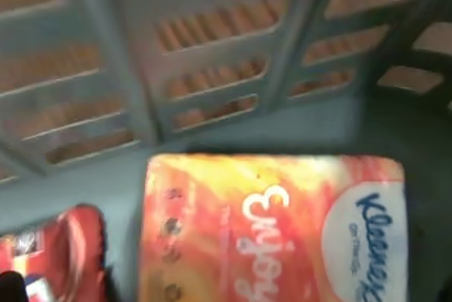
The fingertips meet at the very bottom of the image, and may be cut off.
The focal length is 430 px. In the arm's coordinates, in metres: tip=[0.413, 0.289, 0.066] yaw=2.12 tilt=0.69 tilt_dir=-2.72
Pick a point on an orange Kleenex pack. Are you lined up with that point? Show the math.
Orange Kleenex pack: at (272, 255)
Going straight down, the gripper lands at: (215, 287)
Offset right in the image ≈ 0.016 m
Offset up in the image ≈ 0.009 m
Image right, in the arm's axes = (cos(yaw), sin(yaw)) = (cos(2.12), sin(2.12)) = (-0.522, 0.853)
Image up, in the arm's axes = (-sin(yaw), cos(yaw)) = (-0.853, -0.522)
Move = offset right · image right + offset up · image up = 0.016 · (-0.522, 0.853) + 0.009 · (-0.853, -0.522) = (-0.016, 0.009) m
Target = tip + move = (0.413, 0.289) + (-0.016, 0.009) = (0.397, 0.298) m
Length of the move = √((-0.016)² + 0.009²) = 0.018 m
Lined up (within 0.02 m)? 0.018 < 0.02, so yes
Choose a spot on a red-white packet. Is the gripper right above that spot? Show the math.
Red-white packet: at (74, 288)
Going straight down, the gripper lands at: (215, 287)
Offset right in the image ≈ -0.041 m
Offset up in the image ≈ -0.002 m
Image right, in the arm's axes = (cos(yaw), sin(yaw)) = (cos(2.12), sin(2.12)) = (-0.522, 0.853)
Image up, in the arm's axes = (-sin(yaw), cos(yaw)) = (-0.853, -0.522)
Move = offset right · image right + offset up · image up = -0.041 · (-0.522, 0.853) + (-0.002) · (-0.853, -0.522) = (0.023, -0.034) m
Target = tip + move = (0.413, 0.289) + (0.023, -0.034) = (0.436, 0.255) m
Length of the move = √(0.023² + (-0.034)²) = 0.041 m
Lined up (within 0.02 m)? 0.041 ≥ 0.02, so no
